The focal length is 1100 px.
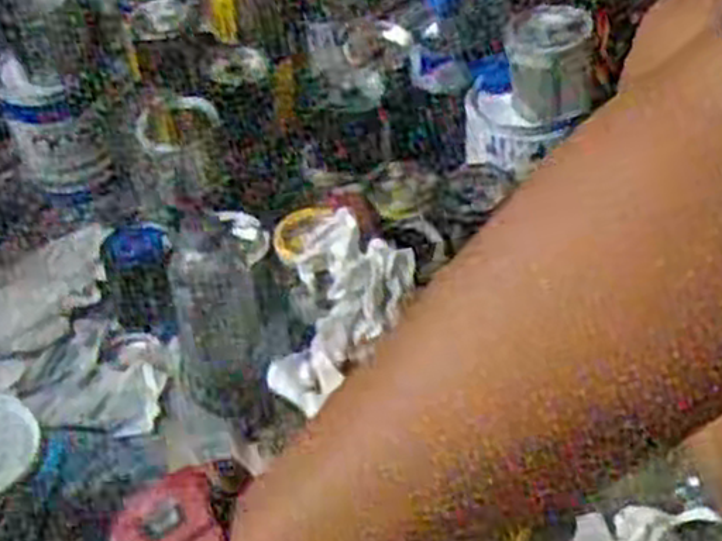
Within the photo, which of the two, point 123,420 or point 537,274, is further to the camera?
point 123,420

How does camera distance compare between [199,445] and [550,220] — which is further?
[199,445]

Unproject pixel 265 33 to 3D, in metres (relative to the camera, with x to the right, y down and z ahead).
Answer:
(-0.100, -0.250, 1.153)

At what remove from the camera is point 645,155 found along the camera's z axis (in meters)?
0.35

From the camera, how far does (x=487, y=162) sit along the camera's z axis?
1000 millimetres

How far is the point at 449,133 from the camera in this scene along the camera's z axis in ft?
3.40

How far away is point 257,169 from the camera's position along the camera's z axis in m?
1.01

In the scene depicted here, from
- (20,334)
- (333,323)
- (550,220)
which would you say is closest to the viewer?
(550,220)

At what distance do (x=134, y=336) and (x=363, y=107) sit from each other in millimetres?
296

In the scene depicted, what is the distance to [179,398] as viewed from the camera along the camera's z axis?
2.906 feet

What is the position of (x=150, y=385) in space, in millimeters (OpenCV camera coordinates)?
(-175, 96, 908)

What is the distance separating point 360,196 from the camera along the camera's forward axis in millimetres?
1043

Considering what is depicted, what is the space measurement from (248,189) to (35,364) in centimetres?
24.7

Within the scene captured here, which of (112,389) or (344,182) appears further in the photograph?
(344,182)

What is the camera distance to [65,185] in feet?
3.53

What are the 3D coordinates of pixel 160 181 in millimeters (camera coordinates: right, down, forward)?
(-198, -88, 1073)

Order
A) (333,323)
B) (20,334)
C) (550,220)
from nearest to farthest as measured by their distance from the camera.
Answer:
1. (550,220)
2. (333,323)
3. (20,334)

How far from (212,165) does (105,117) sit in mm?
136

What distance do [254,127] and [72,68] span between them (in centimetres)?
18.8

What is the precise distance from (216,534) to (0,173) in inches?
31.68

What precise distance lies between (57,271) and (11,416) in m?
0.29

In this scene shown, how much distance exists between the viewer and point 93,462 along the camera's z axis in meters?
0.87

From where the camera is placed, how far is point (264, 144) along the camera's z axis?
1.01 m
